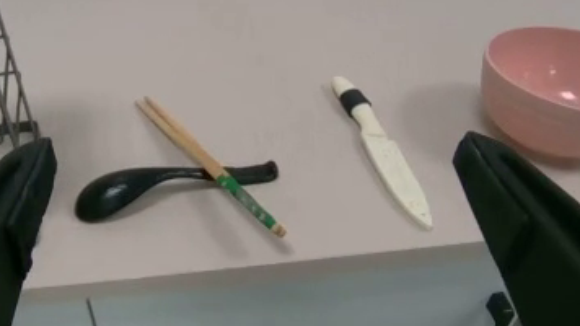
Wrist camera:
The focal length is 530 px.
1. From point (416, 202), how far is the spoon near (116, 191)?
In the real scene, point (416, 202) and the spoon near (116, 191) are separated by 9.2 in, point to point.
2. What's the spatial distance between point (202, 48) and point (116, 44)?
Measured point to point, point (202, 48) and point (116, 44) are 4.0 in apart.
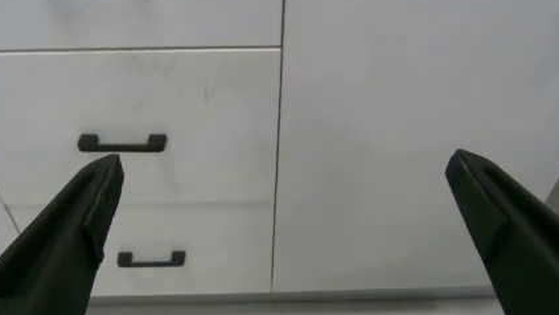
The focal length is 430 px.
3. From the drawers near (122, 107), how far is point (383, 105)?
In the real scene, the drawers near (122, 107) and point (383, 105) are separated by 12.1 in, point to point.
4. What's the spatial distance between point (15, 84) and point (53, 158)?
Measured point to point, point (15, 84) and point (53, 158) are 4.0 in apart.
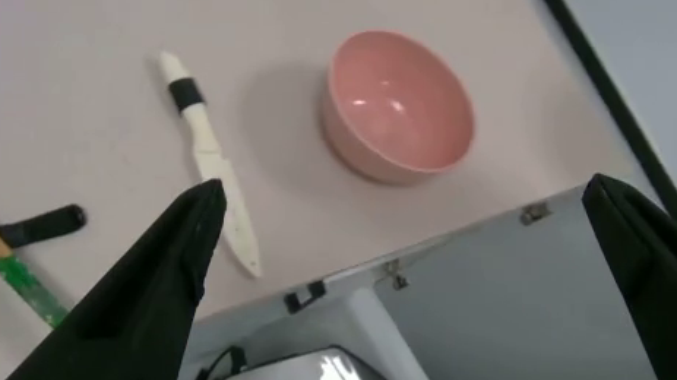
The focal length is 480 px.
5. From point (377, 221), how far is point (334, 357)?
In the real scene, point (377, 221) and point (334, 357) are separated by 24.1 in, point to point.
6. What's the spatial distance between point (353, 322) and the bowl near (398, 104)?
Measured point to point, point (353, 322) and the bowl near (398, 104) are 33.2 in apart.
